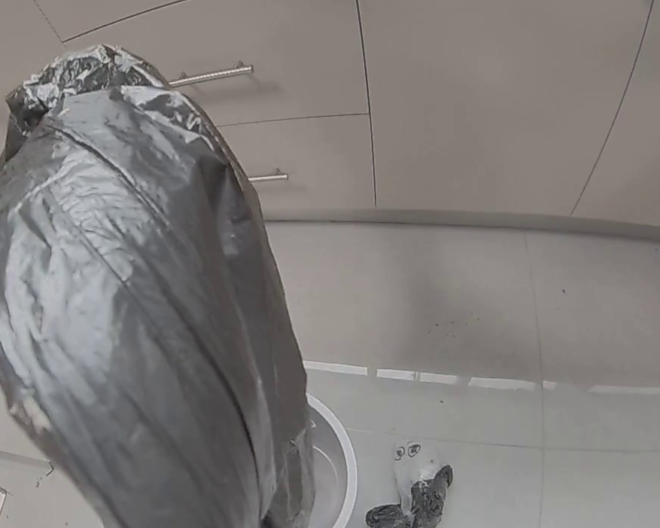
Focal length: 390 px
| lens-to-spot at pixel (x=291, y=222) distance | 936 mm. |
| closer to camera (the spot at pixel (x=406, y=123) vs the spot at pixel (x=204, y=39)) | The spot at pixel (x=204, y=39). |
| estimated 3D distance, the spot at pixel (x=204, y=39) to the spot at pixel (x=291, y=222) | 500 mm. |
